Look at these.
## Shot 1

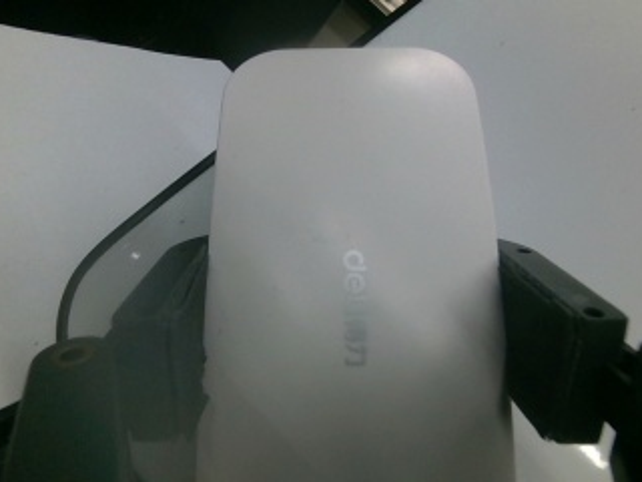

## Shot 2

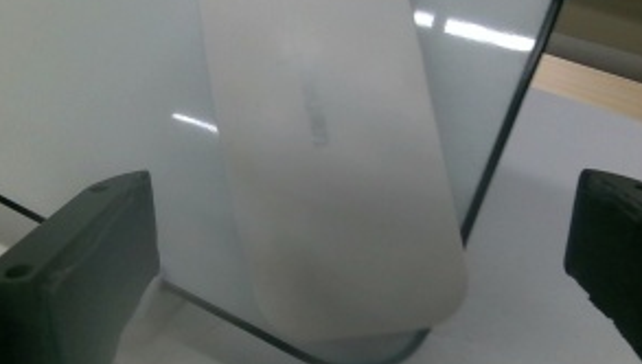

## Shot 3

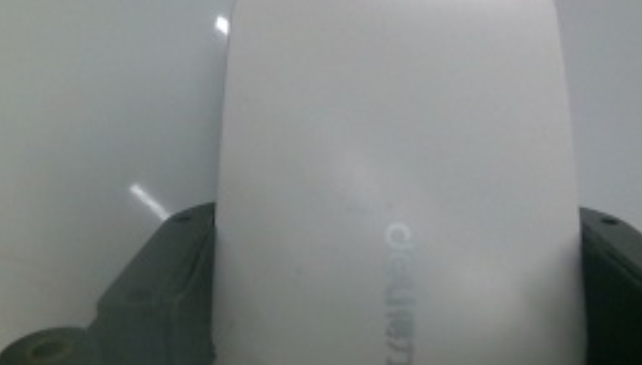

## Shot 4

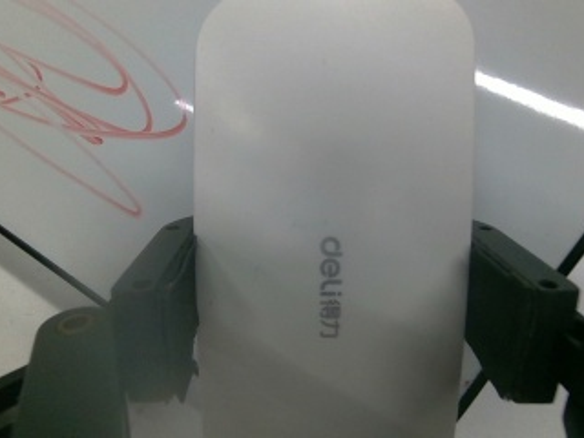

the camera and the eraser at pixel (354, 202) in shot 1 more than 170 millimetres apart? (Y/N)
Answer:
N
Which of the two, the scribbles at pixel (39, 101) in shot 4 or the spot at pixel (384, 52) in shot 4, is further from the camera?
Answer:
the scribbles at pixel (39, 101) in shot 4
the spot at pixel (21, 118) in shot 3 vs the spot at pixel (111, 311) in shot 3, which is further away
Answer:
the spot at pixel (21, 118) in shot 3
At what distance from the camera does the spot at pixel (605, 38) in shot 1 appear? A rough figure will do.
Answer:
133 millimetres
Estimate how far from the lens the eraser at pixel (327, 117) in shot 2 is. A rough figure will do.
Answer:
136 millimetres
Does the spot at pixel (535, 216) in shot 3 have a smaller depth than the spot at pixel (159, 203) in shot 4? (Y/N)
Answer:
Y
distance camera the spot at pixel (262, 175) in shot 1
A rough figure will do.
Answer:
90 millimetres
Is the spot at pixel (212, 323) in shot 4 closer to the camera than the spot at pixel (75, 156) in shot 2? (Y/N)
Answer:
Y
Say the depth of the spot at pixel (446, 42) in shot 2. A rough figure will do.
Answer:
144 millimetres
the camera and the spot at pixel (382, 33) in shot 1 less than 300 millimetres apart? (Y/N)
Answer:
Y
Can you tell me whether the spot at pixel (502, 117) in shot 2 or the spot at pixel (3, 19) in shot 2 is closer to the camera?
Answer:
the spot at pixel (502, 117) in shot 2
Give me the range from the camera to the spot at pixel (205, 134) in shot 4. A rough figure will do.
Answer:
84 millimetres
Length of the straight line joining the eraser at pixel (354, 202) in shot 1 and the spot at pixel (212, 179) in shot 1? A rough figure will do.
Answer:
44 millimetres
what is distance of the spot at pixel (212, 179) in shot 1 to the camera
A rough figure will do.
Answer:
113 millimetres
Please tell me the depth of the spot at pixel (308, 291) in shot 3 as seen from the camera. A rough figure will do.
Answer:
81 millimetres
